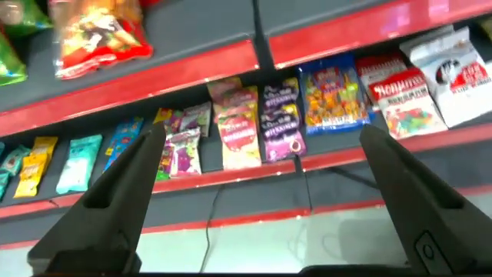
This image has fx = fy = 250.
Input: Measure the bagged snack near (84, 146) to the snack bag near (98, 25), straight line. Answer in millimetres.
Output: approx 629 millimetres
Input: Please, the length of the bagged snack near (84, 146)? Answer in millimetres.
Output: 187 millimetres or so.
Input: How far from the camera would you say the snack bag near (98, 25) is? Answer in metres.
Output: Looks like 0.374 metres.
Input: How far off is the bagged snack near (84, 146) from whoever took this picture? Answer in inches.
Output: 34.3 inches.
